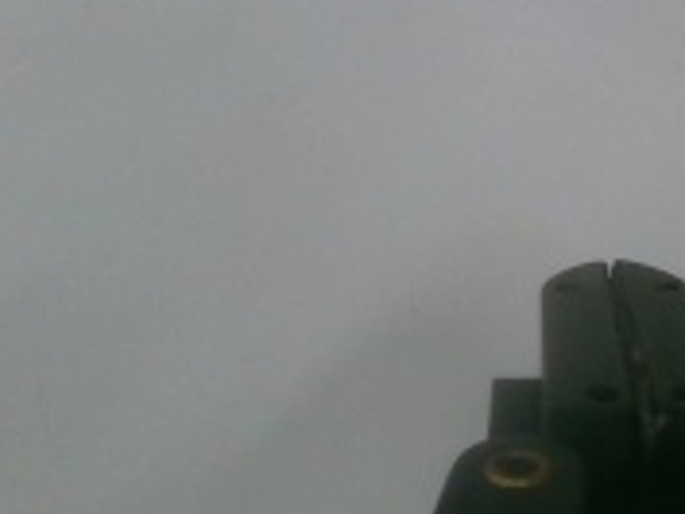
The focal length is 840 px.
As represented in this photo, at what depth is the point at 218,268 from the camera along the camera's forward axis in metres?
0.127

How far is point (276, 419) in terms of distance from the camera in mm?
116

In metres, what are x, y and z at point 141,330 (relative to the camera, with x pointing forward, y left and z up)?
(0.124, 0.027, -0.010)

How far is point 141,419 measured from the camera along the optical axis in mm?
118

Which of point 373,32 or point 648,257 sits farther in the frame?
point 373,32

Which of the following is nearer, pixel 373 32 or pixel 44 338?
pixel 44 338

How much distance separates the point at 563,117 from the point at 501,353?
0.043m

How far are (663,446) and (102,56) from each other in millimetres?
117

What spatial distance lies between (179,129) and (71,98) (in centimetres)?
1.8

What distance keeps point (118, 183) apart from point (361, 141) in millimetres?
37

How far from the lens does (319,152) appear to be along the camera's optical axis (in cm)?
13.5

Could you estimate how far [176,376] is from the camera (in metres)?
0.120

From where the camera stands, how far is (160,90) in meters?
0.144

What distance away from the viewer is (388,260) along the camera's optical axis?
0.125 meters

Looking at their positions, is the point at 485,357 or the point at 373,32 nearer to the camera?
the point at 485,357

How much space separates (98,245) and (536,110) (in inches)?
2.75

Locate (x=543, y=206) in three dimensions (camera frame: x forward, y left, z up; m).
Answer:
(0.127, -0.031, 0.008)

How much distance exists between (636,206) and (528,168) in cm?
1.8

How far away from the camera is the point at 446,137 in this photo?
0.442 ft

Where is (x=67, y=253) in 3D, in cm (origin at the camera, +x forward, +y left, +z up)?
(13.1, 3.8, 0.0)

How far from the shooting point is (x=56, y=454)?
117 millimetres
